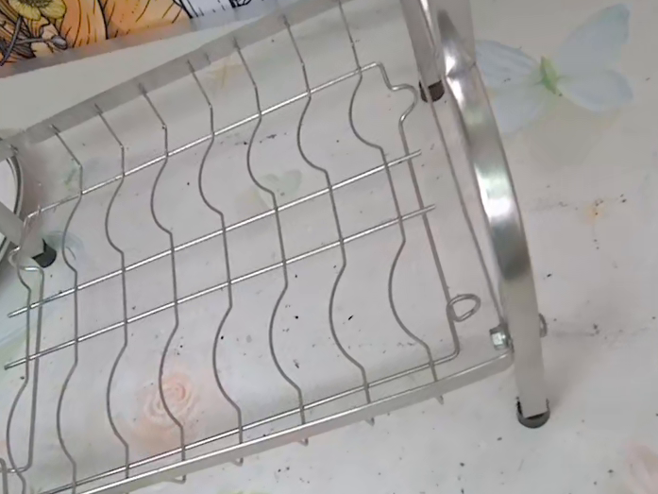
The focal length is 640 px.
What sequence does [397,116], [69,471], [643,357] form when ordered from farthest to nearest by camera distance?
[397,116], [69,471], [643,357]

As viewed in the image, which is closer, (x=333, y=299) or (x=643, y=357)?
(x=643, y=357)

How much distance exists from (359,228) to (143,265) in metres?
0.159

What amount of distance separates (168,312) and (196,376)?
5.5 centimetres

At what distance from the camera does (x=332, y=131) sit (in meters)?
0.469

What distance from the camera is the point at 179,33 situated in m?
0.616

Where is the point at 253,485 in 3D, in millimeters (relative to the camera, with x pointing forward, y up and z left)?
(345, -127, 43)

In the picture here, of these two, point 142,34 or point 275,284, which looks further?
point 142,34

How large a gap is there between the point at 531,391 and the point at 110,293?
304mm

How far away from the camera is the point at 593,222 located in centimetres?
36.8

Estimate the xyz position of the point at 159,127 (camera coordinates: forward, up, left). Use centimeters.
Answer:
(53.4, 8.2, 13.5)

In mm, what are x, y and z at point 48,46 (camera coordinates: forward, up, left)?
(665, 170, 270)

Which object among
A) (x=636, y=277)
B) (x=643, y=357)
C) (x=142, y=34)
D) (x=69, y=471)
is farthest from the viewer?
(x=142, y=34)

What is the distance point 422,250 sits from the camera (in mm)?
393

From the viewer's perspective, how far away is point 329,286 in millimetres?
401

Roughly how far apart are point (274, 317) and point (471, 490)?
15.9 cm

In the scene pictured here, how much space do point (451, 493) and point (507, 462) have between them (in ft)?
0.105

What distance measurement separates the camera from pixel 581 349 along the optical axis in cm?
32.9

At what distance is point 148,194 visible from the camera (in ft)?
1.636

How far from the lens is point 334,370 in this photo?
368mm

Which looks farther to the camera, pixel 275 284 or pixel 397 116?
pixel 397 116

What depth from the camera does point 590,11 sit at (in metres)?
0.452

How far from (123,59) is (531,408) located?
1.510 feet
